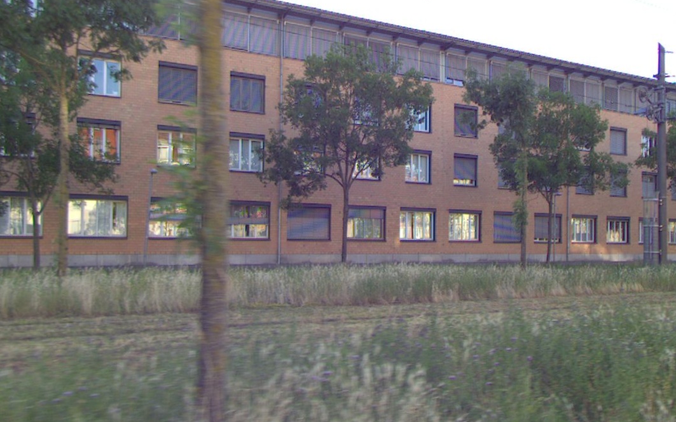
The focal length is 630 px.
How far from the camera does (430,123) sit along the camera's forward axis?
39912 millimetres

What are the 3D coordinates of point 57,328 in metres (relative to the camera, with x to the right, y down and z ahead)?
(-3.67, 1.48, 8.27)

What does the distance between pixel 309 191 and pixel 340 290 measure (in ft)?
75.7

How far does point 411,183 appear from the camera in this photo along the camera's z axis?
39.2 m

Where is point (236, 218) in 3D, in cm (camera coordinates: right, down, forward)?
(-553, 40, 3439)

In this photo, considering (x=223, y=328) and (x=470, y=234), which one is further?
(x=470, y=234)

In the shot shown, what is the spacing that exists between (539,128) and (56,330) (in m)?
30.5

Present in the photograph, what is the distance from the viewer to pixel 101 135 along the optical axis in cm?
3108

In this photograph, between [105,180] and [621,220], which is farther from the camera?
[621,220]

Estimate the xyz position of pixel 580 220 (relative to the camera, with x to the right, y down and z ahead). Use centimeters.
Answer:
(1842, 73, 4708)

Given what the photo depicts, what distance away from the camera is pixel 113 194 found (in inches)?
1238

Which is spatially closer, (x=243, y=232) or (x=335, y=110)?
(x=335, y=110)

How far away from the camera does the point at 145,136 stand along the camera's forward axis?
31.7 meters

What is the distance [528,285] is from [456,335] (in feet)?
34.4

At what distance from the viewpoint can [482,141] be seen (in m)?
41.9

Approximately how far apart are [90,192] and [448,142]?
21822 mm

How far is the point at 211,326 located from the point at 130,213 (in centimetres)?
2433

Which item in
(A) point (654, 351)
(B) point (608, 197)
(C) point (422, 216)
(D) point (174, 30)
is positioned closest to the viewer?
(D) point (174, 30)

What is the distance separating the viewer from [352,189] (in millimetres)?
37196

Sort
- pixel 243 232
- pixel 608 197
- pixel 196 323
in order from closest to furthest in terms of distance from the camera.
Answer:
pixel 196 323
pixel 243 232
pixel 608 197

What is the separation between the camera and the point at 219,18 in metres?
3.09

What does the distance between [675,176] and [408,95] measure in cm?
2504

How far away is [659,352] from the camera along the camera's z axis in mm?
4854
